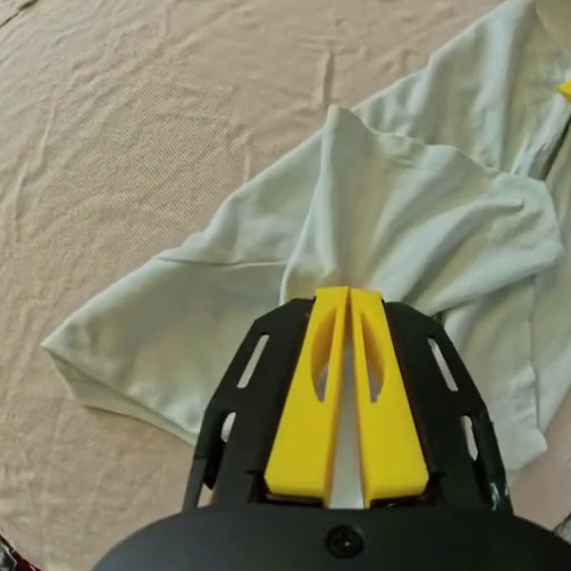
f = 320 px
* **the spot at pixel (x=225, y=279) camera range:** 175 mm
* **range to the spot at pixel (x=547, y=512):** 188 mm
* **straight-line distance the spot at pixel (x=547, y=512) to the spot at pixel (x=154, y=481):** 349 mm
